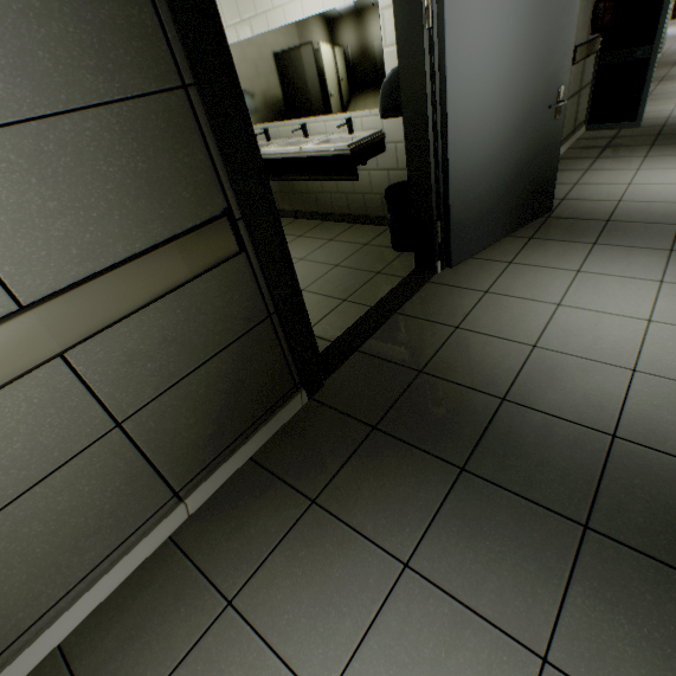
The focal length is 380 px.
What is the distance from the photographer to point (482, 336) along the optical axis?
245cm

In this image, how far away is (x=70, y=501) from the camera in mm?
1414

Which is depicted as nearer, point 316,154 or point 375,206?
point 316,154

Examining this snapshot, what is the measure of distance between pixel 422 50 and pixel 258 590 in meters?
3.03

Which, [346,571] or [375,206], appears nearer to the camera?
[346,571]

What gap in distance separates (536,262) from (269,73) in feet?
11.4

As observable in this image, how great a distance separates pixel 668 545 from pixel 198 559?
1.84 metres

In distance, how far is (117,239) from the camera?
1328 millimetres

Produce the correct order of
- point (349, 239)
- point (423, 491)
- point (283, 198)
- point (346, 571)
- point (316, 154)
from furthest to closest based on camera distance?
point (283, 198), point (349, 239), point (316, 154), point (423, 491), point (346, 571)

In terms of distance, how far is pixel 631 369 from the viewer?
1987 mm

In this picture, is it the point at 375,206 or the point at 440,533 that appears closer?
the point at 440,533

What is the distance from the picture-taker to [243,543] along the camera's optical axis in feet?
5.44

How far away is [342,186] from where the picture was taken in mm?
4448

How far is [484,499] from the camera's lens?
160 cm

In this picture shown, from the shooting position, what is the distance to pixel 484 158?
2.91 meters

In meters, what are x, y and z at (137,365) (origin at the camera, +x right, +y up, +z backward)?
(-0.77, -0.11, -1.48)

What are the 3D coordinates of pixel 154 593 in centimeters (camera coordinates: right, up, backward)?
(-76, -106, -156)

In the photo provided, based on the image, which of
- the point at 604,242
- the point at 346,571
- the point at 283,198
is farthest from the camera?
the point at 283,198

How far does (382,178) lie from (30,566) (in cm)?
400

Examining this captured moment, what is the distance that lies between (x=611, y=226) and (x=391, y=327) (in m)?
2.27

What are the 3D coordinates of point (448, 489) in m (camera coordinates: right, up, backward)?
(0.49, -0.68, -1.66)

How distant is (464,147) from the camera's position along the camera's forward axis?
9.03ft

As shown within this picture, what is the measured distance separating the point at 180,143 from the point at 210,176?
0.15 m
